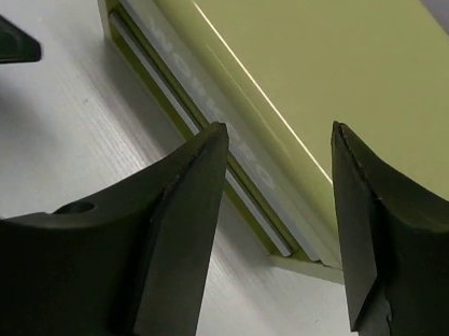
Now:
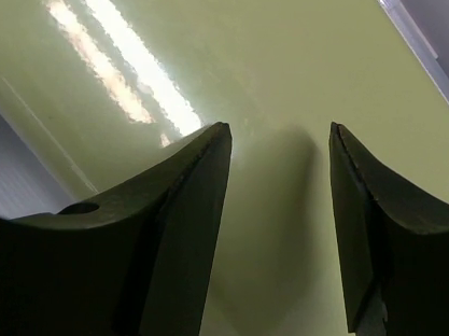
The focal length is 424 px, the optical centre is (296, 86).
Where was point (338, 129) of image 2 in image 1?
on the gripper
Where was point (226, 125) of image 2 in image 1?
on the gripper
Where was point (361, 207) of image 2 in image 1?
on the gripper
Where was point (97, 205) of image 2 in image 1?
on the gripper
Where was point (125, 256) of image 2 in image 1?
on the gripper
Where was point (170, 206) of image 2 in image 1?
on the gripper
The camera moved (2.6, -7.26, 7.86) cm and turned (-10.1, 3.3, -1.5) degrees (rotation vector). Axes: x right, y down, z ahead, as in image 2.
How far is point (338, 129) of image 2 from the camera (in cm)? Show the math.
Match in image 1: it moves with the camera, so can't triangulate
Estimated depth ≈ 13.7 cm
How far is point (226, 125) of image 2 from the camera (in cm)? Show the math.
Match in image 1: it moves with the camera, so can't triangulate
Estimated depth ≈ 14.2 cm
